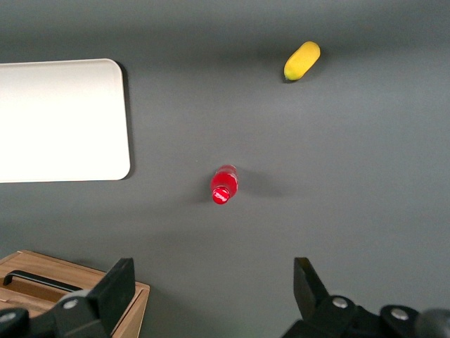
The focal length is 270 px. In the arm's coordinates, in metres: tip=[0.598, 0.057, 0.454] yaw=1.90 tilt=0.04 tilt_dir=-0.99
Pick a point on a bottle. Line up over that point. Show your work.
Bottle: at (225, 184)
Where the gripper would land: (232, 164)
Gap right in the picture ≈ -0.009 m
Gap up in the picture ≈ -0.015 m
Picture right, in the arm's axes = (cos(yaw), sin(yaw)) = (cos(1.90), sin(1.90)) = (-0.323, 0.946)
Picture up, in the arm's axes = (-sin(yaw), cos(yaw)) = (-0.946, -0.323)
Move = gap right × picture right + gap up × picture up = -0.009 × (-0.323, 0.946) + (-0.015) × (-0.946, -0.323) = (0.017, -0.004) m
New position = tip + move = (0.598, 0.057) + (0.017, -0.004) = (0.615, 0.053) m
Distance to move = √(0.017² + (-0.004)²) = 0.017 m
Lined up to begin with (within 0.02 m)? 0.017 < 0.02, so yes
